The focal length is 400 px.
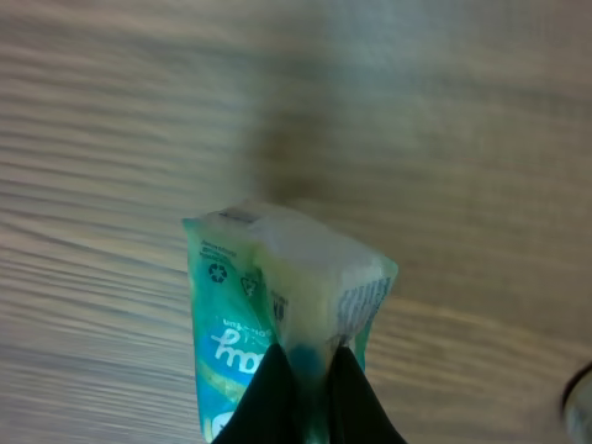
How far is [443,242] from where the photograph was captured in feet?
0.636

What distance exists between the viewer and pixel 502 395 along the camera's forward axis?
0.228m

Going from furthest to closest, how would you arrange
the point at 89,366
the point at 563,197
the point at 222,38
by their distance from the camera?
the point at 89,366 > the point at 563,197 > the point at 222,38

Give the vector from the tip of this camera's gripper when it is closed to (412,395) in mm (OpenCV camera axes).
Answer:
(62, 66, 133)

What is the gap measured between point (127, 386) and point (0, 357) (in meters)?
0.065

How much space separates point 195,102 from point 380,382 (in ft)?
0.579

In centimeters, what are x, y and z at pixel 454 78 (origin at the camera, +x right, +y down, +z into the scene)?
(6.8, -6.2, 16.7)

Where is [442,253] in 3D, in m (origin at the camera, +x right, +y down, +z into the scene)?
(0.073, 0.016, 0.196)

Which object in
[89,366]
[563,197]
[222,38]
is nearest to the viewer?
[222,38]

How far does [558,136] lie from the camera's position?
175 mm

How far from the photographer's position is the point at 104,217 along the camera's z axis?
0.190 meters

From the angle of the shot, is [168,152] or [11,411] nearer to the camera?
[168,152]

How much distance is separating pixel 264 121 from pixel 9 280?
147mm

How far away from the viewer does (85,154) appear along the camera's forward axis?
18.0 centimetres

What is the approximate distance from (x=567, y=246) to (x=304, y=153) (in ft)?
0.468

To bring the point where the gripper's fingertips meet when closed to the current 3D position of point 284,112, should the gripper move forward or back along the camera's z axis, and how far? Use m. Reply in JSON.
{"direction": "forward", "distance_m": 0.078}

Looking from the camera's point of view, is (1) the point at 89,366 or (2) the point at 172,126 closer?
(2) the point at 172,126

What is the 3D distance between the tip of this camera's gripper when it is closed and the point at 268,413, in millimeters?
33

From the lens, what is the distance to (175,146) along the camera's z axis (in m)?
0.178

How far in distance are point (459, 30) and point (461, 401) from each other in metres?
0.201

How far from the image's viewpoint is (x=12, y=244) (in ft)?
0.639

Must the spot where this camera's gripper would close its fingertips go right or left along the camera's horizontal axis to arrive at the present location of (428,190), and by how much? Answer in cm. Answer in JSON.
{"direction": "right", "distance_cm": 5.7}

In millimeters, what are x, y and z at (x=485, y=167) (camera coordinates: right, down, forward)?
(88, -26, 181)

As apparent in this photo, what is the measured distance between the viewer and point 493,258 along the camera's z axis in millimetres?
197

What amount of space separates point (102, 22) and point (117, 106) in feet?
0.105

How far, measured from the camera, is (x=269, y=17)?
0.526 ft
